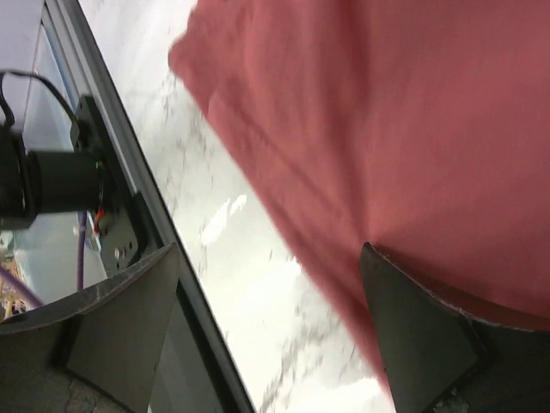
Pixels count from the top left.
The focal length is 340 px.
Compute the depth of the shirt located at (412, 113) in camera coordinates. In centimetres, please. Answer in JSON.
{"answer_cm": 13.9}
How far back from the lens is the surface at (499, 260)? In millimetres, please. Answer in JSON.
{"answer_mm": 119}
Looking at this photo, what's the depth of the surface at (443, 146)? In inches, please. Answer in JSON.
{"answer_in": 5.2}
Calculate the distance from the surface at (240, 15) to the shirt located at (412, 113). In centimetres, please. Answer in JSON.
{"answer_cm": 11.7}
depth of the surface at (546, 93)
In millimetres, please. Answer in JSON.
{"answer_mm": 109}
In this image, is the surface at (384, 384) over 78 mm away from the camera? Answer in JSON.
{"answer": true}
